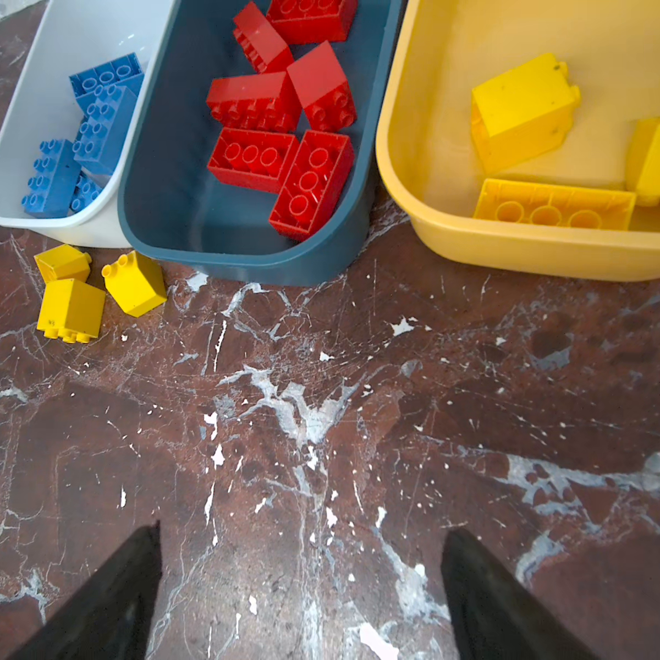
- Does dragging the yellow lego located at (524, 104) rightward take it away from the middle of the image?
- Yes
- Which of the yellow brick located at (135, 285) or the yellow lego located at (524, 104) survives longer if the picture is cropped upward from its bottom?
- The yellow lego
- Plotting raw top-origin pixel (x, y) centers on a standard y-up chart, which point sits nearer the chart's top, the yellow lego located at (524, 104) or the yellow brick located at (135, 285)?
- The yellow brick
- If a push sent the yellow lego located at (524, 104) sliding toward the yellow brick located at (135, 285), which direction would it head from the camera's viewpoint, left or right?
- Left
- Which side edge of the frame is the yellow brick located at (135, 285) farthest from: right or left?
- Right
